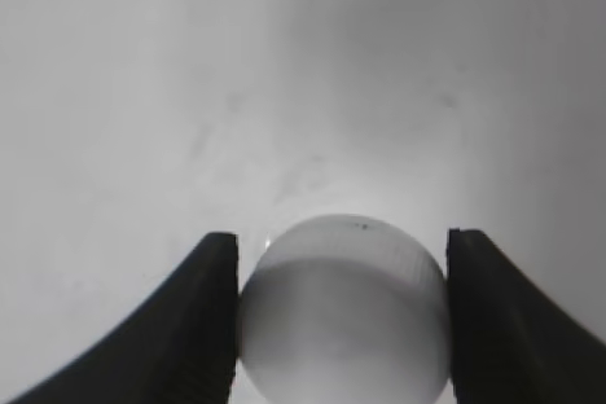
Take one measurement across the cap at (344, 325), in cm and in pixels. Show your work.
True size ≈ 3.6 cm
Endpoints: (238, 325), (448, 325)
Apparent size = 448 − 238 = 210 px
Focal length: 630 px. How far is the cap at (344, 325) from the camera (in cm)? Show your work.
Distance from the camera = focal length × true size / apparent size = 630 × 3.6 / 210 = 10.8 cm
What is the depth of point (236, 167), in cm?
17.4
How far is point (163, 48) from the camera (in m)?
0.169
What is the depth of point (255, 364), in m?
0.112
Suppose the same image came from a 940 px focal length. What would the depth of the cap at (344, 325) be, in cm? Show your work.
Distance from the camera = focal length × true size / apparent size = 940 × 3.6 / 210 = 16.1 cm
